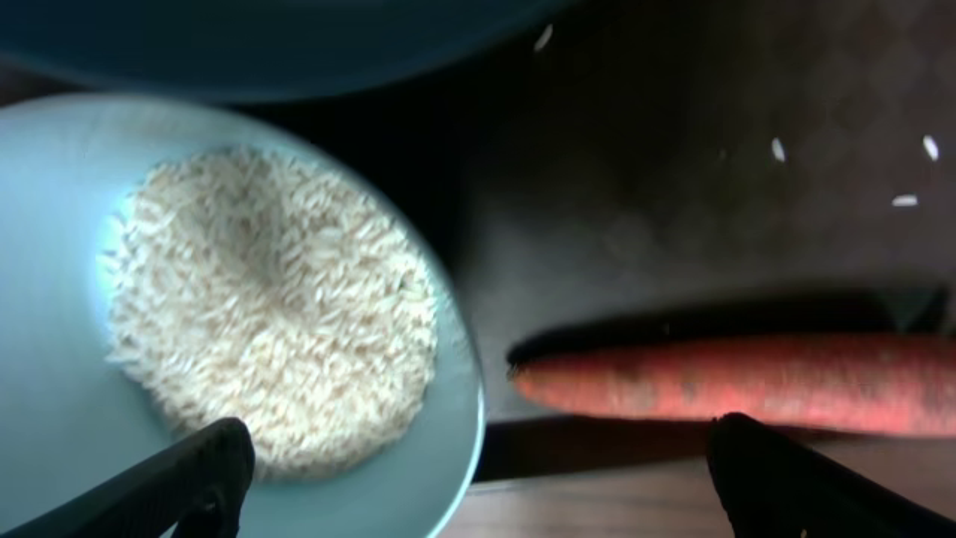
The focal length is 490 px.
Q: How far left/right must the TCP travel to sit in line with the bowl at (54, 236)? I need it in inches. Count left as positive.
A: 4.0
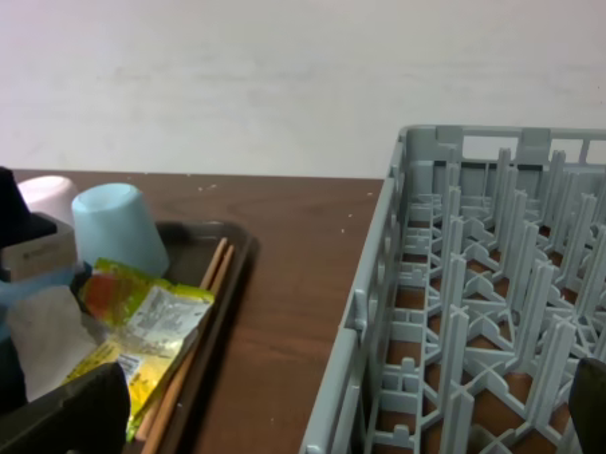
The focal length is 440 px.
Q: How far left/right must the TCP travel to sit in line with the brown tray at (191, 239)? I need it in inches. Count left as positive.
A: 6.9
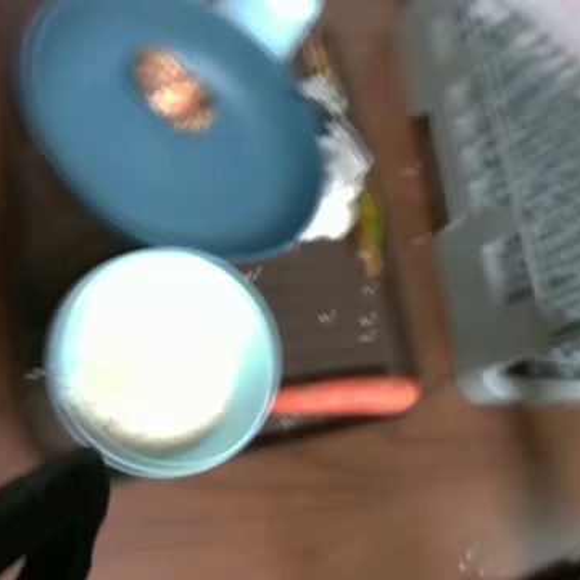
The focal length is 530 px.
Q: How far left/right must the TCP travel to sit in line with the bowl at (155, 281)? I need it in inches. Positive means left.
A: 4.5
